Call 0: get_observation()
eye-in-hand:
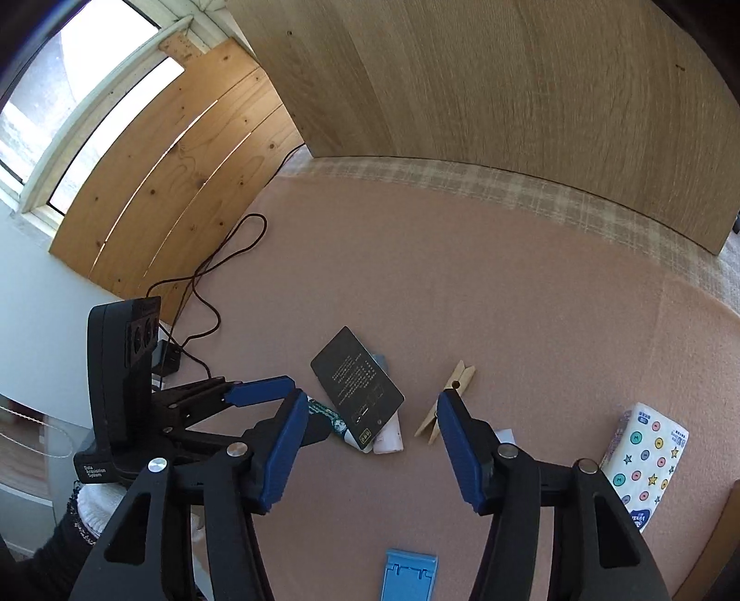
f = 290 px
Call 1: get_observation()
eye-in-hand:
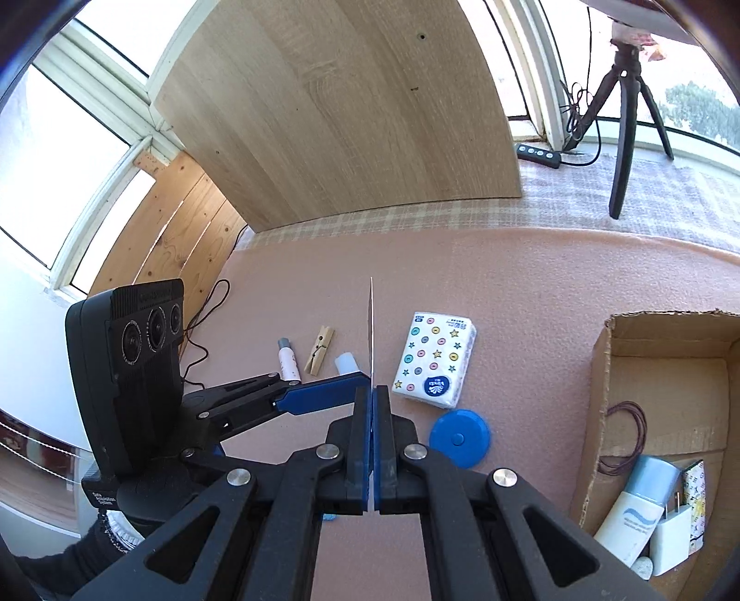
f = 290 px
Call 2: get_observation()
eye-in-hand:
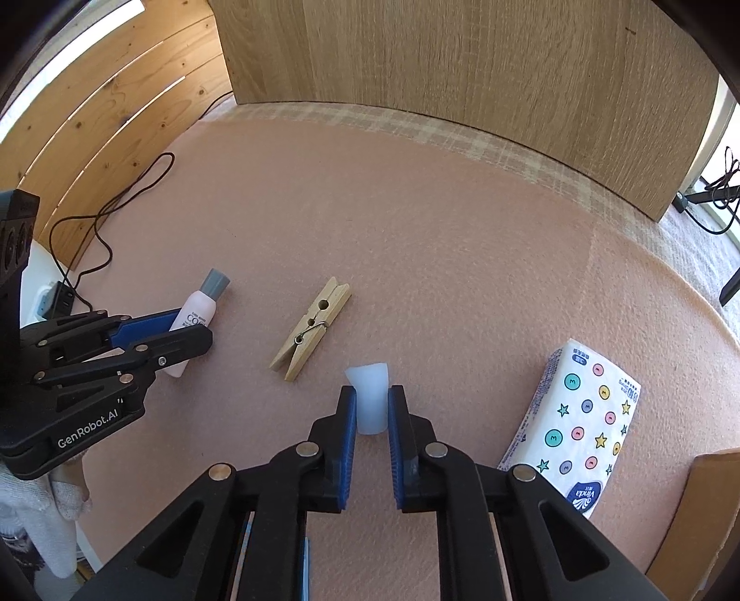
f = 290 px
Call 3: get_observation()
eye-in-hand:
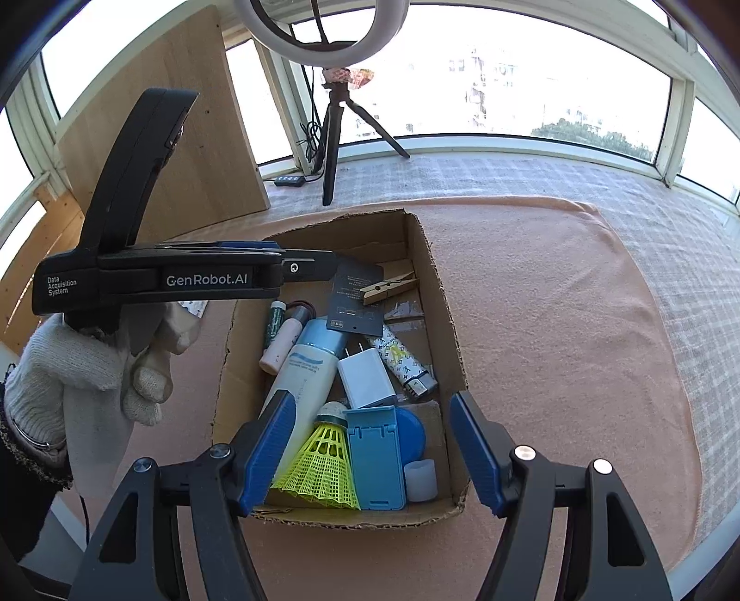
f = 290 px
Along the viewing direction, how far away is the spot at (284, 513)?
16 cm
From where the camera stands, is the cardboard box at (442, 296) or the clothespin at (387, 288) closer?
The cardboard box
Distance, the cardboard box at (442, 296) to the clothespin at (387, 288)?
7 cm
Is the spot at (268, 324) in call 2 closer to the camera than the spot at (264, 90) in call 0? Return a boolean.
True
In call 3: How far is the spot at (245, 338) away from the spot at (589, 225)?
45 cm
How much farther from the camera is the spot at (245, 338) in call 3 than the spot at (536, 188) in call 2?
7 cm
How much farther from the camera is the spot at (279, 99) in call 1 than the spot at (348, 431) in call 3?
9 cm
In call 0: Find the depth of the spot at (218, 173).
37 cm
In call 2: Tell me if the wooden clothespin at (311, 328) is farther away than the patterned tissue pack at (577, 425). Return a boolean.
True
